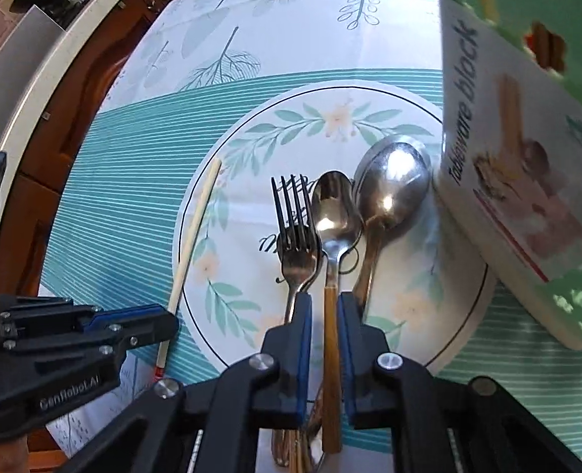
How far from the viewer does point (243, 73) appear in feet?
0.766

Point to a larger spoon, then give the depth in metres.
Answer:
(390, 186), 0.149 metres

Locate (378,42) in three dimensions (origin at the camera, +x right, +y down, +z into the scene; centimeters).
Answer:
(6.2, -14.4, 19.1)

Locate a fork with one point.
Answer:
(294, 237)

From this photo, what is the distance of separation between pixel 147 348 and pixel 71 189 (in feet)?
0.783

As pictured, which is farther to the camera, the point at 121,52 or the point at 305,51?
the point at 121,52

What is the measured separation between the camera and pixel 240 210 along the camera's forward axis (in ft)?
0.637

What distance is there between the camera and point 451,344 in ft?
0.420

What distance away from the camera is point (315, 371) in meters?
0.149

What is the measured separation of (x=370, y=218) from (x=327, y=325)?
0.185ft

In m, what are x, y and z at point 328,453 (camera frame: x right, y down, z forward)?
(0.015, 0.106, 0.123)

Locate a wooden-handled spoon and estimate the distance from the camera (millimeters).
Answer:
(333,226), 155 millimeters

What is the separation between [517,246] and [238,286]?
0.483 ft

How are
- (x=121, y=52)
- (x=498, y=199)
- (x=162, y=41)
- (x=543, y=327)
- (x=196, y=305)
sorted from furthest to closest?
1. (x=121, y=52)
2. (x=162, y=41)
3. (x=196, y=305)
4. (x=543, y=327)
5. (x=498, y=199)

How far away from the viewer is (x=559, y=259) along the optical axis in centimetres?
7.0

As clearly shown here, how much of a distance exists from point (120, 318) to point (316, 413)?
0.407 ft

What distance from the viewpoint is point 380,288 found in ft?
0.489

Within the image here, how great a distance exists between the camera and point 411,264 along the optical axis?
0.146m

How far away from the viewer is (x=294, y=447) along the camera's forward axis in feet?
0.442

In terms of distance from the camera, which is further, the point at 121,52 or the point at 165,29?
the point at 121,52
